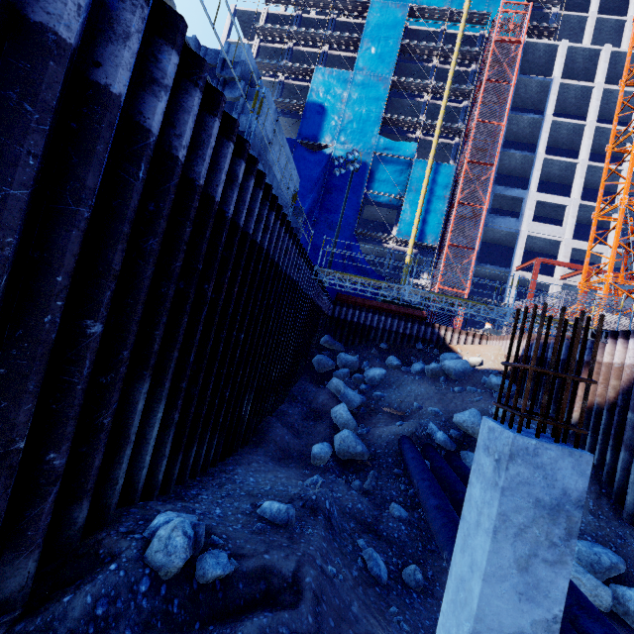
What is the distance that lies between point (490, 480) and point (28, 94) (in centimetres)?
450

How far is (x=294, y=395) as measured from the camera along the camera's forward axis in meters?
14.9

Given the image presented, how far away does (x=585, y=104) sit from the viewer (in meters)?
33.6

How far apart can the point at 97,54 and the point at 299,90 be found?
41062mm

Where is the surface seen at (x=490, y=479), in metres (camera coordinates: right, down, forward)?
(1.49, 1.39, 2.71)

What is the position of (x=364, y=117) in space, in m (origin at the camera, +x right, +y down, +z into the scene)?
(4.73, -20.07, 31.88)

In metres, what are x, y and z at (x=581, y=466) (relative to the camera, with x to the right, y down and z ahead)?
(2.07, 1.16, 2.47)

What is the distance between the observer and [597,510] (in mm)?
10133

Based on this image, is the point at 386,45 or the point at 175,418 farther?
the point at 386,45

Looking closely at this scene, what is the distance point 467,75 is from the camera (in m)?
33.7

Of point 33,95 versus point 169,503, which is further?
point 169,503

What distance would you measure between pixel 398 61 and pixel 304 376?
117ft

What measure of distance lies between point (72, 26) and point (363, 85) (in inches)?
1470

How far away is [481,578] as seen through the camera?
8.20ft

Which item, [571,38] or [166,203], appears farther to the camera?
[571,38]

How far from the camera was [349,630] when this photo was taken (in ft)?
13.4

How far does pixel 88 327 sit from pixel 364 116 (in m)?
35.9

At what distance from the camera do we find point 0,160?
6.78 ft

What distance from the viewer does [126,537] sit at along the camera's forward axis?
3.64 meters

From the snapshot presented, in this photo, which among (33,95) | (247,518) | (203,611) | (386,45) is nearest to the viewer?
(33,95)

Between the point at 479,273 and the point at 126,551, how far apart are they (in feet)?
121

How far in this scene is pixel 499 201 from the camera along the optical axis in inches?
1335

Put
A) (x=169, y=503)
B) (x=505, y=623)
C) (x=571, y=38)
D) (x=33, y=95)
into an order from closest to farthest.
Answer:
(x=33, y=95) < (x=505, y=623) < (x=169, y=503) < (x=571, y=38)
